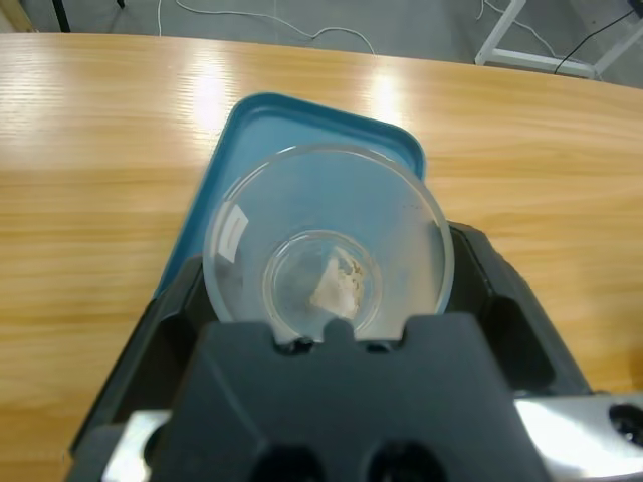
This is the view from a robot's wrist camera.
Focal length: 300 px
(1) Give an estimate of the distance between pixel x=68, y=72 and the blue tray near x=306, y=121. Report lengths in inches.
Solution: 8.3 in.
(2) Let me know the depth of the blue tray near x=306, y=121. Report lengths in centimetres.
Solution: 26.9 cm.
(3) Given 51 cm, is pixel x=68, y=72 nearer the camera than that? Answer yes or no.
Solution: Yes.
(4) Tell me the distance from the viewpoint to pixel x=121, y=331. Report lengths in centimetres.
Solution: 18.8 cm.
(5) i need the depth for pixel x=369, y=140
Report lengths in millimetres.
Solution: 273 mm.
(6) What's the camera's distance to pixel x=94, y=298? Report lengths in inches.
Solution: 7.6 in.
